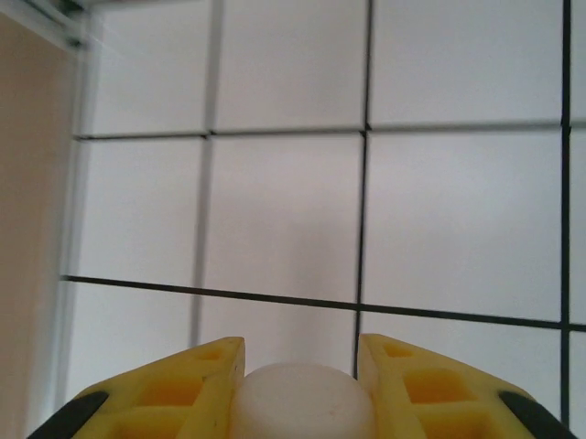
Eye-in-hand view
Quick sanity check: pixel 515,315 more than 11cm out from the camera? -> Yes.
Would you say pixel 461,21 is behind pixel 267,28, depth-wise, from the camera's view? -> No.
Compute the depth of pixel 506,123 in camera coordinates. -> 18.8cm.
